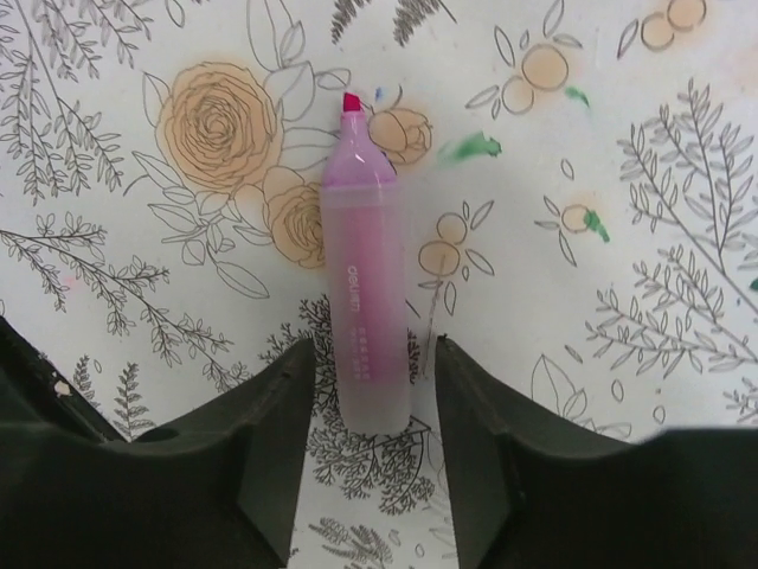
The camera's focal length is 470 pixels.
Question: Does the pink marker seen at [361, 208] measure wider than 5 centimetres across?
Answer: nope

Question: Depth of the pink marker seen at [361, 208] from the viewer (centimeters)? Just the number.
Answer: 12.9

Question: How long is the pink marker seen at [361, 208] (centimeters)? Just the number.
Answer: 10.4

